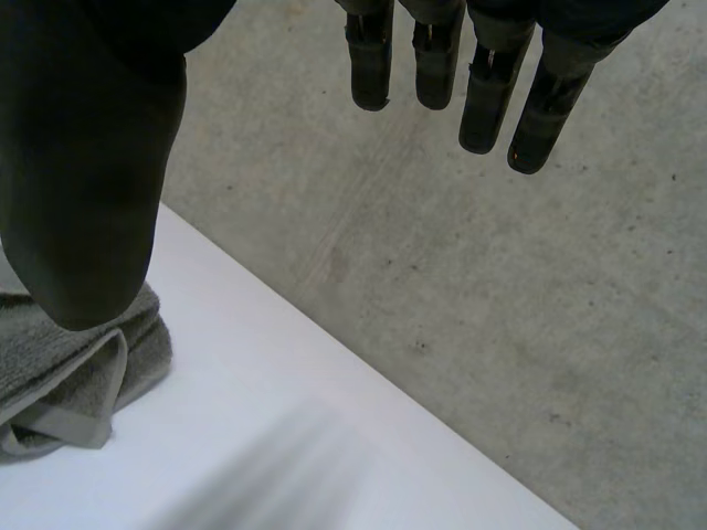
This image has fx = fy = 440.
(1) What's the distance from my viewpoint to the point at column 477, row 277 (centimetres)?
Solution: 62 cm
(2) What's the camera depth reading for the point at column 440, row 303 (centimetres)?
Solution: 64 cm
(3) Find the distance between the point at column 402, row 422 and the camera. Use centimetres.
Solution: 59 cm
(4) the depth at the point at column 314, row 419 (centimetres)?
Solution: 51 cm
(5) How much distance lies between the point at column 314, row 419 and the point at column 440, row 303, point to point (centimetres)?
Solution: 25 cm
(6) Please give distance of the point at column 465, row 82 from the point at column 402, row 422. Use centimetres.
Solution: 48 cm
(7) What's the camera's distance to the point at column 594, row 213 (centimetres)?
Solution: 56 cm
